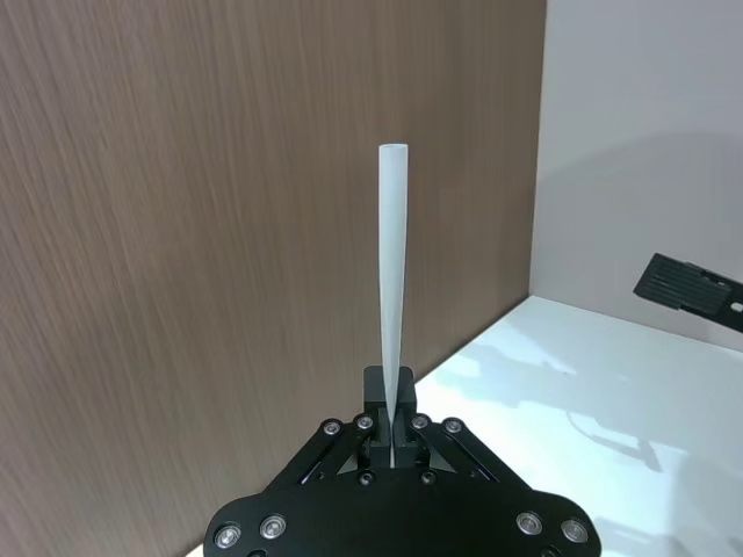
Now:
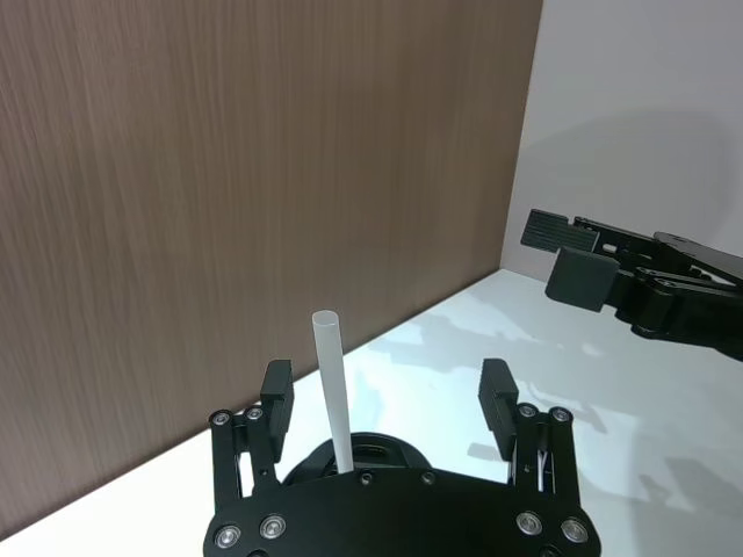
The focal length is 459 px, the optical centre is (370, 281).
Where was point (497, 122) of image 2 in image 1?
[510, 161]
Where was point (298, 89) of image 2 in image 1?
[309, 185]
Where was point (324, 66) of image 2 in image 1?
[331, 158]
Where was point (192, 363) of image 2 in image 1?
[237, 446]
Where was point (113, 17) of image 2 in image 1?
[138, 173]
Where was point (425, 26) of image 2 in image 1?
[425, 94]
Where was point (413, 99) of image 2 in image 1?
[422, 163]
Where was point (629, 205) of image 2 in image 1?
[655, 229]
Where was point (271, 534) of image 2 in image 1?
on the gripper
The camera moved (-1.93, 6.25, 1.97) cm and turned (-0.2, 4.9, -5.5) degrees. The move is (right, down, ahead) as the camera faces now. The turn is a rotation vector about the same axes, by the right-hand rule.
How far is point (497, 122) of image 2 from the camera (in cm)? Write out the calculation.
In image 1: (510, 161)
Lens distortion: small
Without the rotation = (510, 161) rotated by (0.2, -4.9, 5.5) degrees = (479, 174)
Disparity in y = 174 − 122 = 52 px
Pixels from centre = 174 − 281 = -107 px
Depth = (focal length × move down − pixels from centre × move ahead) ÷ disparity = (459 × 6.25 − (-107) × 1.97) ÷ 52 = (2868.75 − (-210.79)) ÷ 52 = 3079.54 ÷ 52 = 59.2 cm
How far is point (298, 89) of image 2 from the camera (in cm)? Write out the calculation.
In image 1: (309, 185)
Lens distortion: small
Without the rotation = (309, 185) rotated by (0.2, -4.9, 5.5) degrees = (278, 175)
Disparity in y = 175 − 89 = 86 px
Pixels from centre = 175 − 281 = -106 px
Depth = (focal length × move down − pixels from centre × move ahead) ÷ disparity = (459 × 6.25 − (-106) × 1.97) ÷ 86 = (2868.75 − (-208.82)) ÷ 86 = 3077.57 ÷ 86 = 35.8 cm
